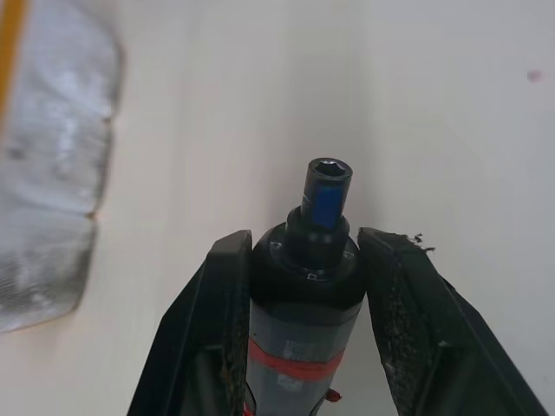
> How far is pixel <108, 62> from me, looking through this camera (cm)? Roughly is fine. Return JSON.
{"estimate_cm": 28}
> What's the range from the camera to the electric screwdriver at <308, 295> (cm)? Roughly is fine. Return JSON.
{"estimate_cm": 8}
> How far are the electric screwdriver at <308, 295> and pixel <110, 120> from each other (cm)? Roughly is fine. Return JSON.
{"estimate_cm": 27}
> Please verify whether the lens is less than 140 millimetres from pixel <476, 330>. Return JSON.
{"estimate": true}
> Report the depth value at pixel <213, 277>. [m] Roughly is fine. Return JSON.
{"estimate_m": 0.07}
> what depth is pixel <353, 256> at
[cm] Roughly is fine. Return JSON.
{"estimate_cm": 9}
